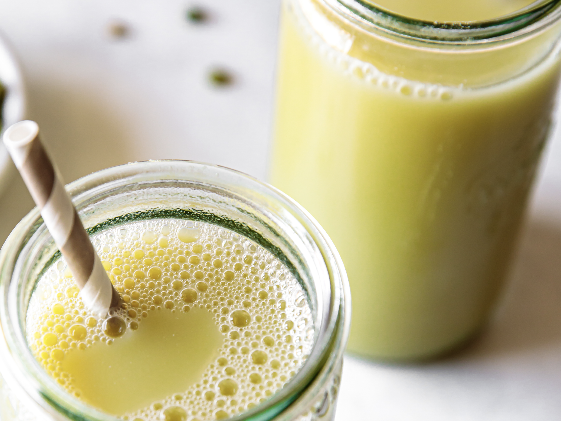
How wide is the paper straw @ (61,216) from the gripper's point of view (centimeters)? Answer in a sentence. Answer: My estimate is 0.6 centimeters.
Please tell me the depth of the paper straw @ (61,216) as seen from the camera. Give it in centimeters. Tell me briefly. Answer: Looks like 29.4 centimeters.
